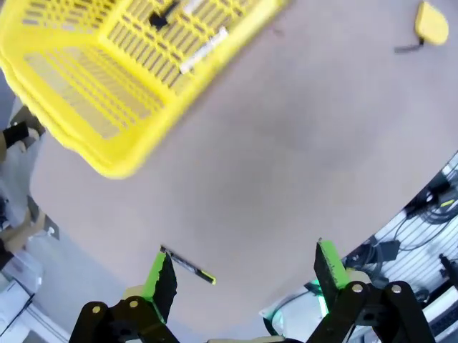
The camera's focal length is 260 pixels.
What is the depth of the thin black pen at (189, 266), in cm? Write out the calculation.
Physical span ≈ 12.9 cm
Edge pixels: (160, 248), (215, 282)
Apparent span = √((215 − 160)² + (282 − 248)²) = 65 px
Distance = focal length × physical span ÷ apparent span = 260 × 12.9 ÷ 65 = 51.6 cm
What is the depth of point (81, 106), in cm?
23.9
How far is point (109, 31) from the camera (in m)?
0.336
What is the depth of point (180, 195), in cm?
43.4
